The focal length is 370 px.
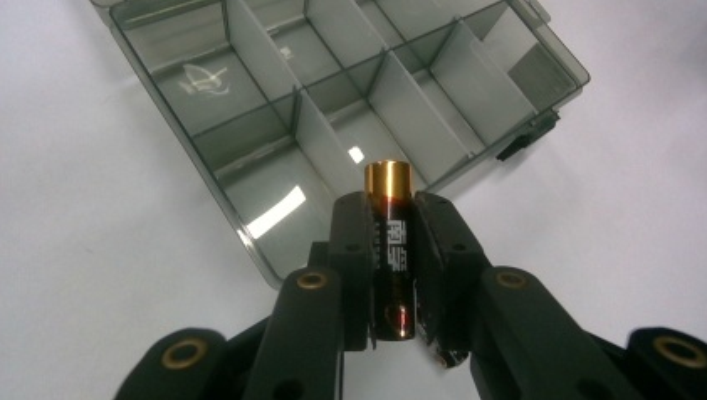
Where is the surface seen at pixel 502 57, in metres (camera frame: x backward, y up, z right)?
(-0.228, 0.089, 0.094)

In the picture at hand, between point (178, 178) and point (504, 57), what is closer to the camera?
point (178, 178)

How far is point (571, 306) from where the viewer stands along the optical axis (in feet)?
0.65

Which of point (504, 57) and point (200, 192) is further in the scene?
point (504, 57)

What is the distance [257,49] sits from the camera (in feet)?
0.55

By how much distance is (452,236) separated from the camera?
0.08 metres

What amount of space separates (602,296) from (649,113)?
151 millimetres

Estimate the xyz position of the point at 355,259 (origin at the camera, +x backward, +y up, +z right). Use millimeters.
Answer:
(-74, -12, 0)

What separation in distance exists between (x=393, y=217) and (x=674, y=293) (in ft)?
0.75

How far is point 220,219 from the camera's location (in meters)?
0.17

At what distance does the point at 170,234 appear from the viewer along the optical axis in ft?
0.53

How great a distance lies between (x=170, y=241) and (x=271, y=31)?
12.5 cm

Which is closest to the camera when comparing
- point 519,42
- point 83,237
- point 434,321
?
point 434,321

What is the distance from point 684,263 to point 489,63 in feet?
0.60

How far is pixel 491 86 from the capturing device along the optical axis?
191 mm

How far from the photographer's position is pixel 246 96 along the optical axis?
18.7 cm

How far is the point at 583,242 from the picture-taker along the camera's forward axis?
8.39 inches
